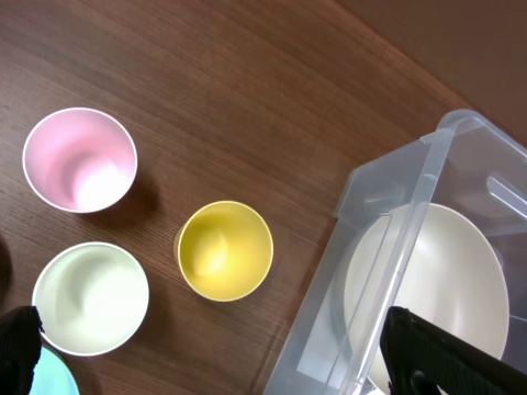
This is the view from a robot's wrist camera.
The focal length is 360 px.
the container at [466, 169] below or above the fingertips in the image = above
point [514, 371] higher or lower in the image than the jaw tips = lower
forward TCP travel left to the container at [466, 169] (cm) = 23.6
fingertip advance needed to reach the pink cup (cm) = 23.9
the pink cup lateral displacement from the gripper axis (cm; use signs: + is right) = -12.2
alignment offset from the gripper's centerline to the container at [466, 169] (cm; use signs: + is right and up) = [+23.4, -4.8]
